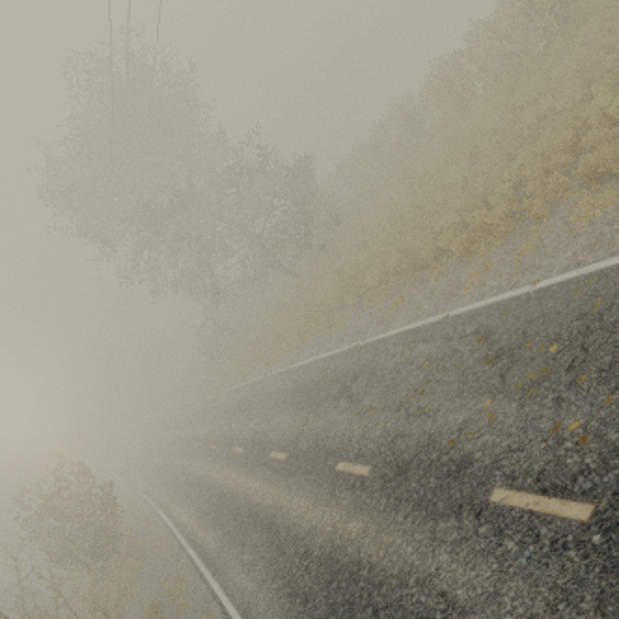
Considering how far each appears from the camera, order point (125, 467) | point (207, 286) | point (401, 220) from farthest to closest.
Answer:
point (125, 467)
point (207, 286)
point (401, 220)

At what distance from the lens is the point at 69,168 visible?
1246 inches

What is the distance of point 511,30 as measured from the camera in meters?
19.2

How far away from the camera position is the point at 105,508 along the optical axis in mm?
27047

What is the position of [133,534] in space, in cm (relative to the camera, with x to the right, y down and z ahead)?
(-945, 1202, 2986)

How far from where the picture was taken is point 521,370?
831cm

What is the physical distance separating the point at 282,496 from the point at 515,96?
12.6 metres

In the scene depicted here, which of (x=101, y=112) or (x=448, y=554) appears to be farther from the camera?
(x=101, y=112)

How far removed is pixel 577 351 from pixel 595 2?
42.2ft

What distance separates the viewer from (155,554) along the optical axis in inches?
887

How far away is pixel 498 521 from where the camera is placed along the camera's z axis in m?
6.51

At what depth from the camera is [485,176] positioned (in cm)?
1642

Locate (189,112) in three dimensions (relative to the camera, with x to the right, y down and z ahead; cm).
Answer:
(-569, -885, 2934)

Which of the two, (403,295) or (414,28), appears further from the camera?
(414,28)

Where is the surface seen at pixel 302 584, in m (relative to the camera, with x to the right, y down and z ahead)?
(-0.11, 4.70, 9.56)

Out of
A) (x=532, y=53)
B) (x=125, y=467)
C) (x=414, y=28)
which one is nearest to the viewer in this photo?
(x=532, y=53)

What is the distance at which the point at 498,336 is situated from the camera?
9576 millimetres

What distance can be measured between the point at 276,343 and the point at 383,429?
1785cm

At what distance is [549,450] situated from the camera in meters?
6.65

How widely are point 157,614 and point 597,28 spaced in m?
19.3

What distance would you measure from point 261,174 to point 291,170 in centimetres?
144

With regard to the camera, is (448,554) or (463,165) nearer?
(448,554)
